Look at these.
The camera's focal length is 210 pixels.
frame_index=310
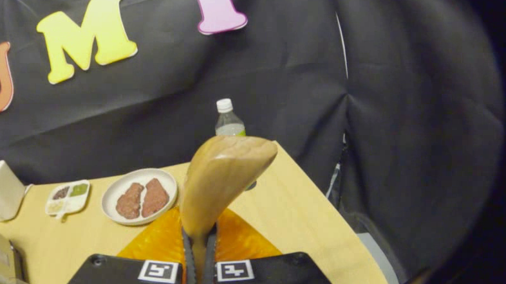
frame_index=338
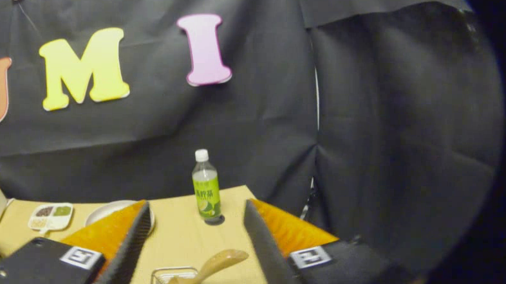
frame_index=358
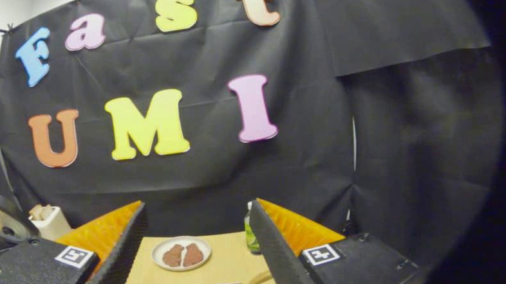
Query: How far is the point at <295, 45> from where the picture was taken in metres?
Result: About 0.855 metres.
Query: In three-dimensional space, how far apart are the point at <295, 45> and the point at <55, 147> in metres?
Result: About 1.256 metres.
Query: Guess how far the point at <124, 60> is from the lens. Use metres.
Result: About 0.704 metres.
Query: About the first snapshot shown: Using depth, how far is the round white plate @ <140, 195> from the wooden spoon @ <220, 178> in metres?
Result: About 0.459 metres.
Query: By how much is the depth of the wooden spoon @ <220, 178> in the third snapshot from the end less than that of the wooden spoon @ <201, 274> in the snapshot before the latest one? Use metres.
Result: 0.130 metres.
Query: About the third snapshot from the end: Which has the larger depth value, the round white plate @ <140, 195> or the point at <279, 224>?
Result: The round white plate @ <140, 195>.
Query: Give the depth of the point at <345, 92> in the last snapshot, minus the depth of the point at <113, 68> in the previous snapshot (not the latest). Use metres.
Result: 0.365 metres.
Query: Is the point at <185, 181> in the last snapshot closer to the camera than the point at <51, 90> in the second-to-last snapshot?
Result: No.
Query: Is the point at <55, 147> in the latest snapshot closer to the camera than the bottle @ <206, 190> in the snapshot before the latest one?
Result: No.
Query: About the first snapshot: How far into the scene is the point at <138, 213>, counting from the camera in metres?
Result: About 0.383 metres.
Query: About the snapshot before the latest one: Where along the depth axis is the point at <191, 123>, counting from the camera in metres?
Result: About 0.692 metres.
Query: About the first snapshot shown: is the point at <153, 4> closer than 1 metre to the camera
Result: Yes.
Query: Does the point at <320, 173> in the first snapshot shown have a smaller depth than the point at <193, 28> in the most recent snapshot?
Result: No.
